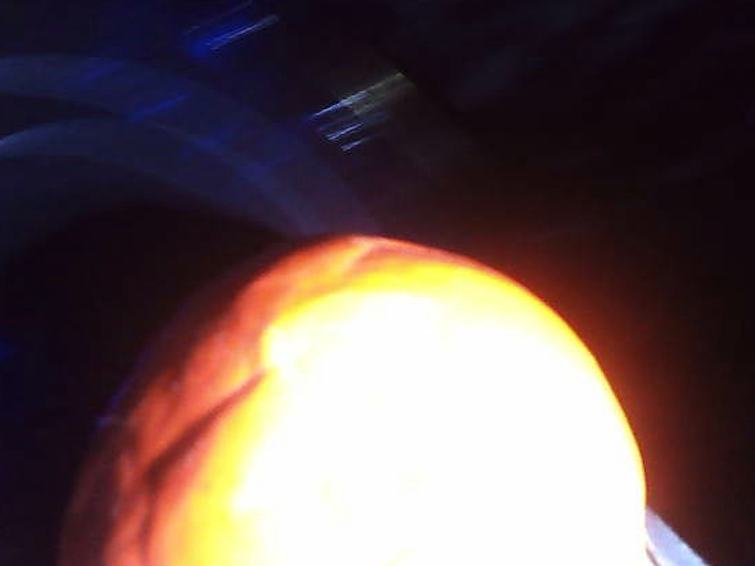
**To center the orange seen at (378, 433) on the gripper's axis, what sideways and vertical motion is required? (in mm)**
right by 2 millimeters and up by 12 millimeters

